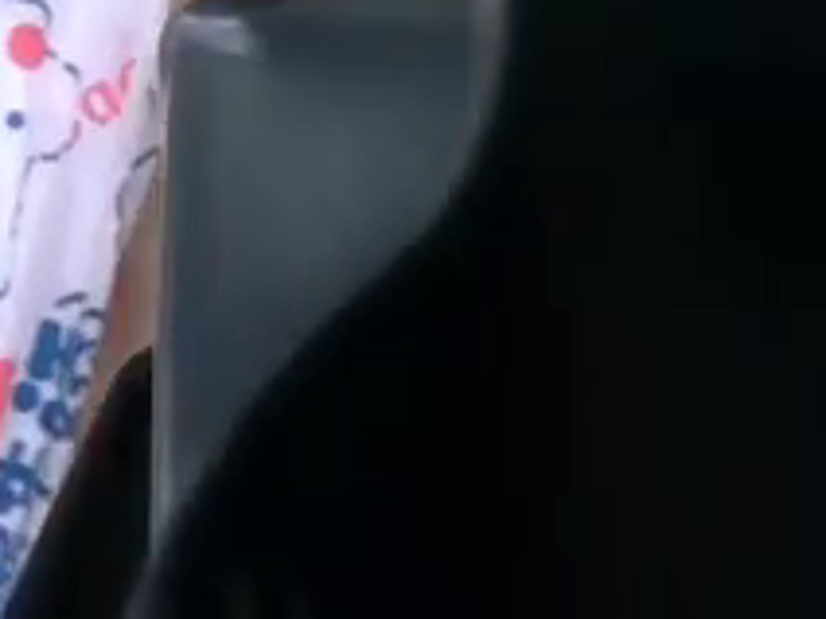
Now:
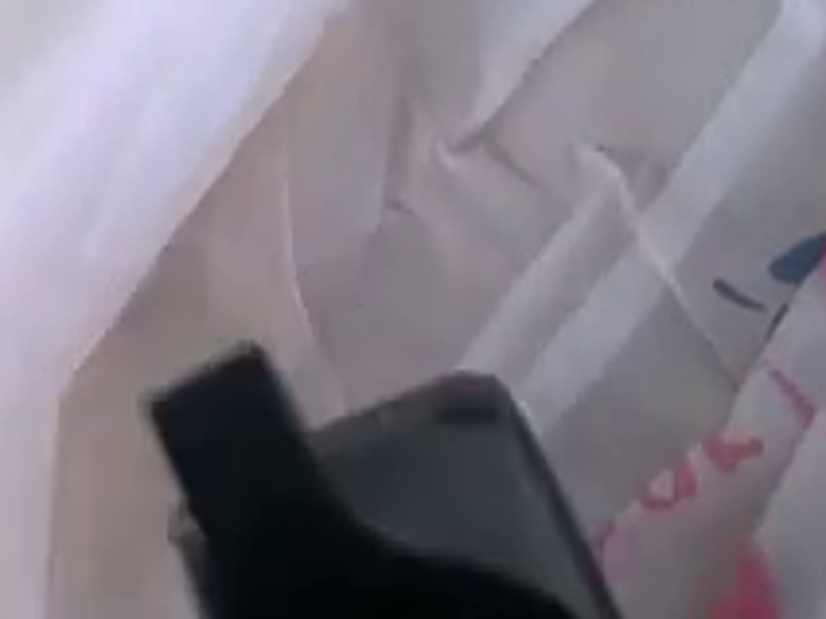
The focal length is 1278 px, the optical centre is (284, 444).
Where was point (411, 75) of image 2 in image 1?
out of view
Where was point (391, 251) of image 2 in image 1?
out of view
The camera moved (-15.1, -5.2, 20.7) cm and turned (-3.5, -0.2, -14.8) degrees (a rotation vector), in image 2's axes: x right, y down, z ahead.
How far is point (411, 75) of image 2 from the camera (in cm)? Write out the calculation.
Match in image 1: out of view, so can't triangulate
Depth by eye ≈ 22.1 cm
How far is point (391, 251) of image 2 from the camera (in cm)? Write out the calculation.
Match in image 1: out of view, so can't triangulate
Depth by eye ≈ 21.9 cm
